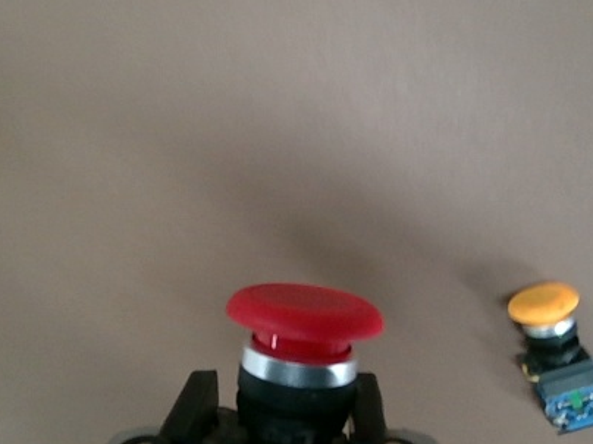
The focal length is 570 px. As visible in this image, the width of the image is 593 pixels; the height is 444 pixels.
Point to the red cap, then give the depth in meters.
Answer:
[303,314], 0.145 meters

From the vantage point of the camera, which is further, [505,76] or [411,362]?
[411,362]

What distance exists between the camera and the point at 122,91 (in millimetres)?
352

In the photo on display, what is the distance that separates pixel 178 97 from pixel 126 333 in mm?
156

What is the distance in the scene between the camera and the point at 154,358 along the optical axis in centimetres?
37.7

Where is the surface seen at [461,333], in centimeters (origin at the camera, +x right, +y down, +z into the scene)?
(10.2, 6.9, 34.8)

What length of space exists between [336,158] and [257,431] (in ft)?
0.73

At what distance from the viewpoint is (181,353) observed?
0.37m

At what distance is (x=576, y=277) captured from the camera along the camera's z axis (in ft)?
1.09

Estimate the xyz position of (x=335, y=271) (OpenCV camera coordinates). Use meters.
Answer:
(0.024, 0.031, 0.353)

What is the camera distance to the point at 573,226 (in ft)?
1.08

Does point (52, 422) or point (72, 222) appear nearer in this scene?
point (72, 222)

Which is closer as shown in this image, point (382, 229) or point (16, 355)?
point (382, 229)

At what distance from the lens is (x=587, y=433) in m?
0.35

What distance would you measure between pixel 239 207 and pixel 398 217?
0.320 feet

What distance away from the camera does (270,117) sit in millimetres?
343

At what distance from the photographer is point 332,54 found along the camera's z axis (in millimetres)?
332
